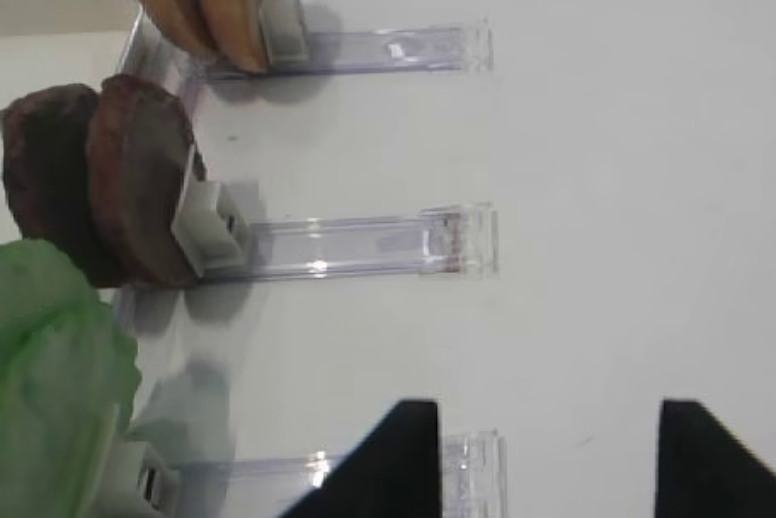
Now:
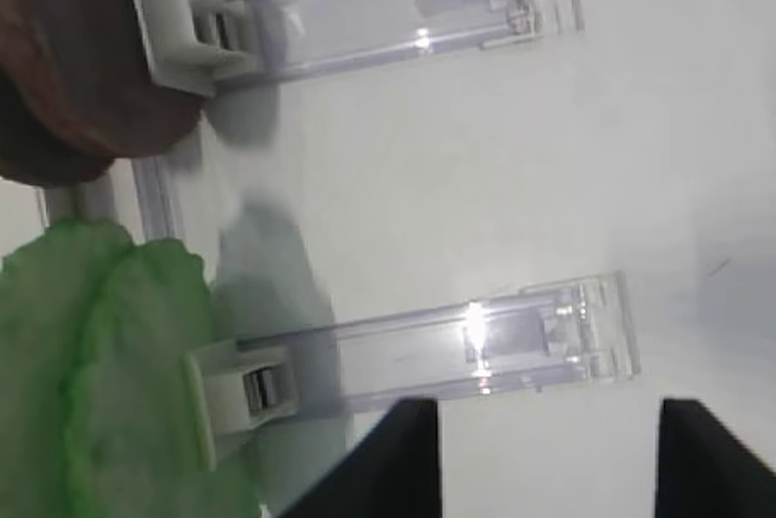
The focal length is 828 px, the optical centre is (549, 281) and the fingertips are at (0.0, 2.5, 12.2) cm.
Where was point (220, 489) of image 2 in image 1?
out of view
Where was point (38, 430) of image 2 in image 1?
out of view
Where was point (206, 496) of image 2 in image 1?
out of view
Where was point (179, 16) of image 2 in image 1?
[210, 193]
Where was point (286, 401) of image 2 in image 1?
[164, 515]
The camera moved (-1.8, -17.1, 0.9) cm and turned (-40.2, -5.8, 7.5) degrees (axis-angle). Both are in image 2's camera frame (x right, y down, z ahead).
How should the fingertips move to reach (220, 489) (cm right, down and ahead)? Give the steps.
Same point in image 1: out of view, so can't triangulate
Estimated depth ≈ 28.4 cm
Right of the camera = (x - centre x) · depth / focal length = (220 - 549) · 28.4 / 828 = -11.3 cm
Down from the camera = (y - centre y) · depth / focal length = (489 - 281) · 28.4 / 828 = 7.1 cm
From the fingertips = (right, down, depth) - fingertips = (-11.3, 7.1, 28.4) - (0.0, 2.5, 12.2) = (-11.3, 4.6, 16.2) cm
Between the fingers? no
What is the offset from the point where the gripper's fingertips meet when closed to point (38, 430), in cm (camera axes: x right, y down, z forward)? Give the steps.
Same point in image 1: out of view, so can't triangulate
Estimated depth ≈ 21.3 cm
Right of the camera = (x - centre x) · depth / focal length = (38 - 549) · 21.3 / 828 = -13.1 cm
Down from the camera = (y - centre y) · depth / focal length = (430 - 281) · 21.3 / 828 = 3.8 cm
From the fingertips = (right, down, depth) - fingertips = (-13.1, 3.8, 21.3) - (0.0, 2.5, 12.2) = (-13.1, 1.3, 9.1) cm
Between the fingers? no
